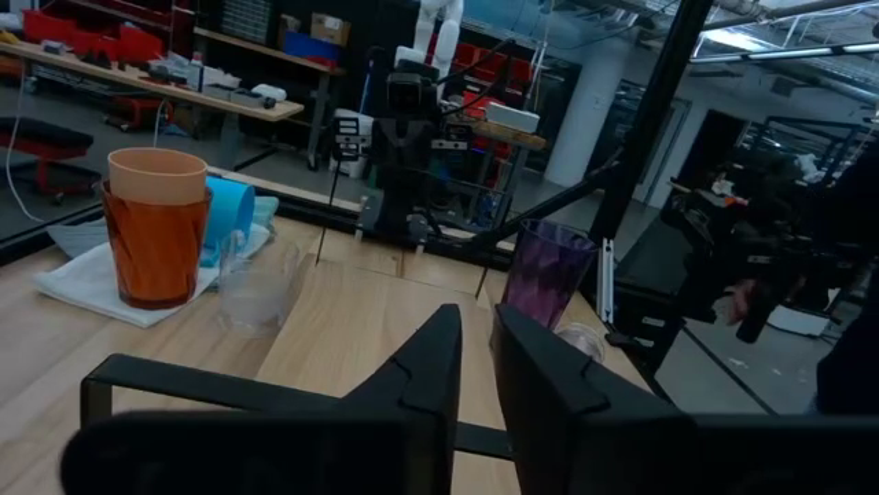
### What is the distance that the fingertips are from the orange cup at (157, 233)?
The orange cup at (157, 233) sits 39.8 cm from the gripper's fingertips.

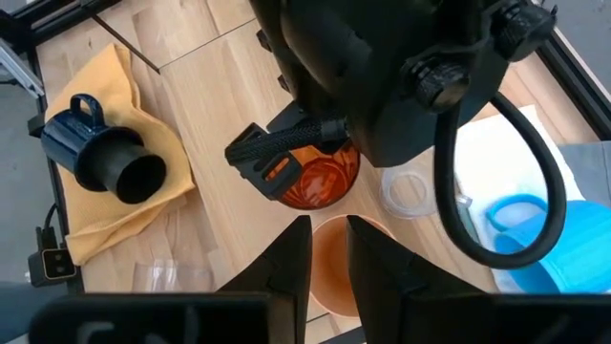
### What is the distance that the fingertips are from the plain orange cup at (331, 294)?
The plain orange cup at (331, 294) sits 14.5 cm from the gripper's fingertips.

